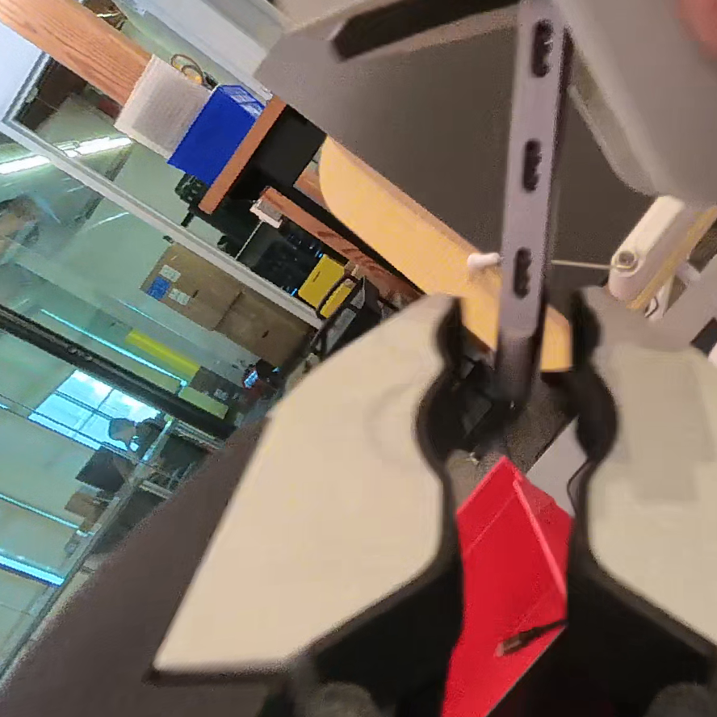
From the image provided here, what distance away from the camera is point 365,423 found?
0.094 metres

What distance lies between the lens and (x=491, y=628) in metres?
0.501

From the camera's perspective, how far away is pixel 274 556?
7.7cm

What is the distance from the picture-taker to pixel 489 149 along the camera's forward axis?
36.1 cm

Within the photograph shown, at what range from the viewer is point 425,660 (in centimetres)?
7.6

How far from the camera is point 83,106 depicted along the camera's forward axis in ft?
16.167

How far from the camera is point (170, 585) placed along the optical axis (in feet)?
0.251

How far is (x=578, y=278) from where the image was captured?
320 millimetres

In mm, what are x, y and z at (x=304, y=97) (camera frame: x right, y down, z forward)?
(-27, -183, 475)

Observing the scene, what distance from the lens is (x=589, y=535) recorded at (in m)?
0.070
